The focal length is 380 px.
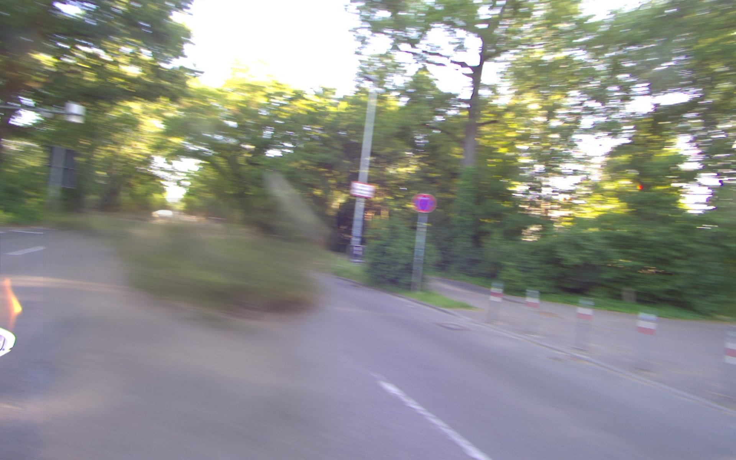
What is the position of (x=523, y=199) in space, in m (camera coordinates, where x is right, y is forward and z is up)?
(7.55, 18.53, 1.90)

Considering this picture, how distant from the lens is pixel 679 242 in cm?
1420

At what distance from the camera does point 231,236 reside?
43.9m

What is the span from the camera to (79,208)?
36497 millimetres

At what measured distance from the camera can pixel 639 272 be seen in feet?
49.4

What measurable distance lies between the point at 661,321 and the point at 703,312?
331 centimetres

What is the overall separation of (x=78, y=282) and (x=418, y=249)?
9218mm

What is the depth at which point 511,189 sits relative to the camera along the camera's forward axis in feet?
61.2

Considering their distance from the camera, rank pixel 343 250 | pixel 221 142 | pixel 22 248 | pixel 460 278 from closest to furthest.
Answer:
pixel 22 248 < pixel 460 278 < pixel 343 250 < pixel 221 142

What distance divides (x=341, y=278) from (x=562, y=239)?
8.97 meters

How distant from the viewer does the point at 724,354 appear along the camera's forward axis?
8.46m

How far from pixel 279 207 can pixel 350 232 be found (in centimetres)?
976

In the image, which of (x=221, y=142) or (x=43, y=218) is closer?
(x=43, y=218)

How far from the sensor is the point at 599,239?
1499cm

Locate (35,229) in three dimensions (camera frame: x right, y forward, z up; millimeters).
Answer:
(-19773, 22387, 651)

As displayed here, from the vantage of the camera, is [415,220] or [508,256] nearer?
[508,256]

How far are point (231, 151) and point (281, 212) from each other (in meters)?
9.52

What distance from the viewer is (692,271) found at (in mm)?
14439

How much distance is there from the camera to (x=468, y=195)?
2009 centimetres

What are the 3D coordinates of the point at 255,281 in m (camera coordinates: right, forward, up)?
(-3.36, 11.15, -1.17)

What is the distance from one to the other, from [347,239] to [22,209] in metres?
23.7

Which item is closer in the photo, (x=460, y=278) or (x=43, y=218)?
(x=460, y=278)

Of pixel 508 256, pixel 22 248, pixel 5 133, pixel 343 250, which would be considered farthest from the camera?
pixel 343 250
